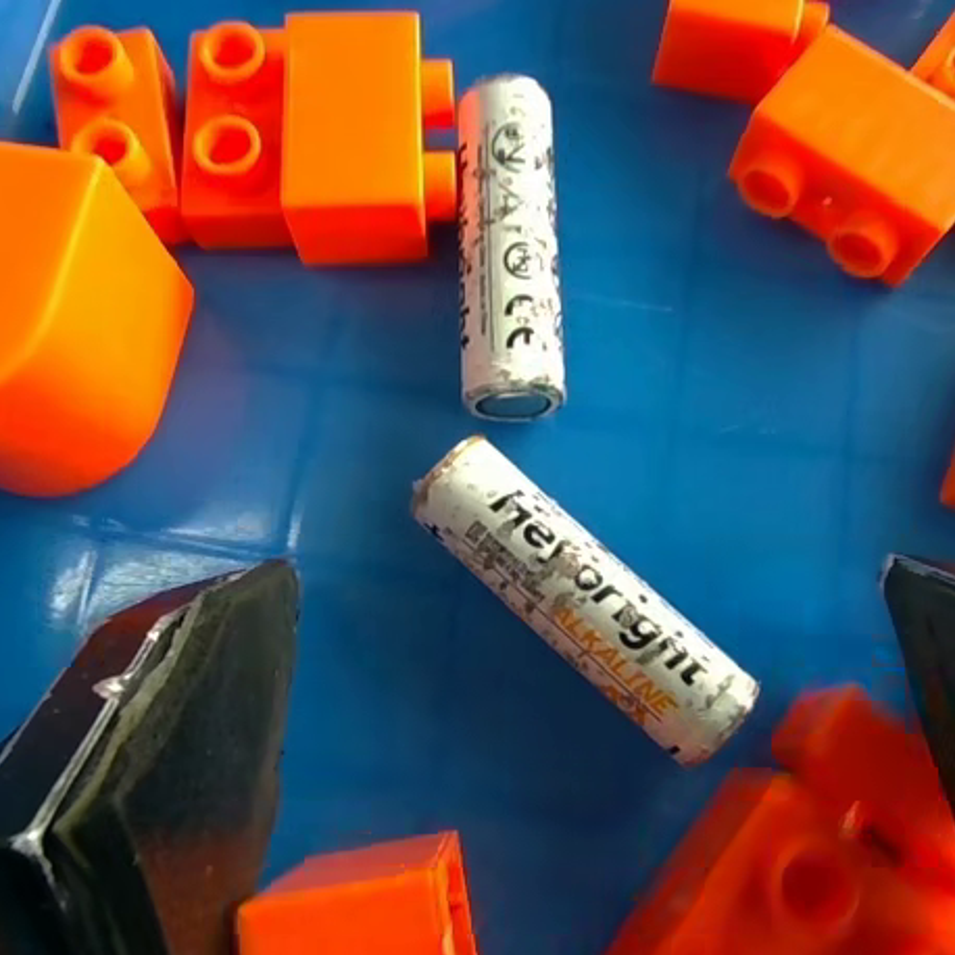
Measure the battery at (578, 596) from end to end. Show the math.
True span ≈ 4.6 cm
Opposite edges: (437, 467), (730, 734)
Span in pixels = √((730 - 437)² + (734 - 467)²) = 396 px
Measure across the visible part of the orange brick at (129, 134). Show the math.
True span ≈ 1.6 cm
Opposite edges: (59, 139), (176, 131)
Span in pixels = √((176 - 59)² + (139 - 131)²) = 117 px
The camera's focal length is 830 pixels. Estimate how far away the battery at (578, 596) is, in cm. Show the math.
Distance = focal length × true span / span in pixels = 830 × 4.6 / 396 = 9.6 cm
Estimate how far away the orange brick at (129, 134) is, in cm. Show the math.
Distance = focal length × true span / span in pixels = 830 × 1.6 / 117 = 11.4 cm
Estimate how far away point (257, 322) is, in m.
0.119
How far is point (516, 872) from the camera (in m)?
0.100
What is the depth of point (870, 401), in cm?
11.6
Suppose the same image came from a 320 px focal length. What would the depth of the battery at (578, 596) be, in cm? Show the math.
Distance = focal length × true span / span in pixels = 320 × 4.6 / 396 = 3.7 cm
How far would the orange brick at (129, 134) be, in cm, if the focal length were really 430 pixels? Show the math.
Distance = focal length × true span / span in pixels = 430 × 1.6 / 117 = 5.9 cm
